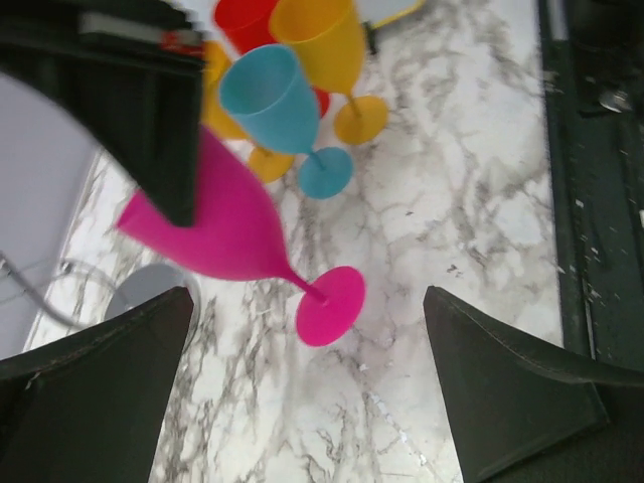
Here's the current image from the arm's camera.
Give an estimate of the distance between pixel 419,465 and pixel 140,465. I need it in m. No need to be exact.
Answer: About 0.30 m.
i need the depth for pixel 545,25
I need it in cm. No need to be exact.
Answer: About 46 cm.
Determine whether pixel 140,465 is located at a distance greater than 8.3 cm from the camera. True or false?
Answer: True.
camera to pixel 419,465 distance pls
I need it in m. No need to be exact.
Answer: About 0.34 m.
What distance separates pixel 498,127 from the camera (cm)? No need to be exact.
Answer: About 43 cm.
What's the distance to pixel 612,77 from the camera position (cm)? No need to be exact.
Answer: About 40 cm.
